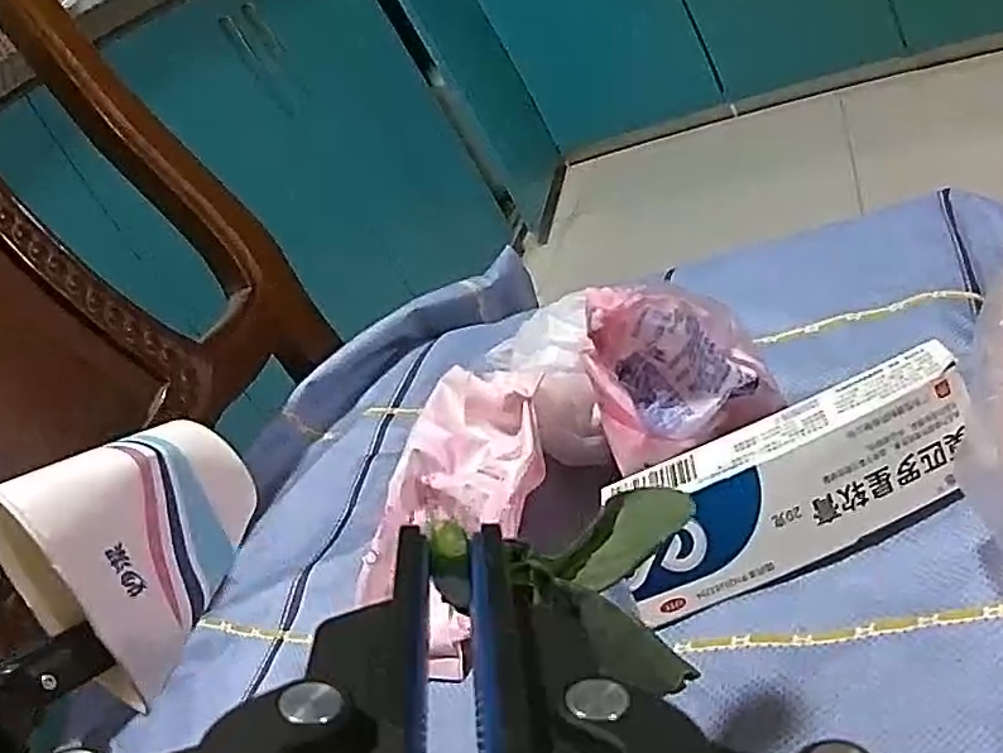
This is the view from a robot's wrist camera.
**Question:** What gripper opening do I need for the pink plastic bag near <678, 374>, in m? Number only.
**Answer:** 0.058

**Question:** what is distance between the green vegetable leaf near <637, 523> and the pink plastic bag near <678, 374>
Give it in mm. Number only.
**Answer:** 133

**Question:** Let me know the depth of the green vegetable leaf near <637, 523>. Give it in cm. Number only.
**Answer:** 14.2

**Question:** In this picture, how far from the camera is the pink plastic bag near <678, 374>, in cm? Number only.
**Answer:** 26.6

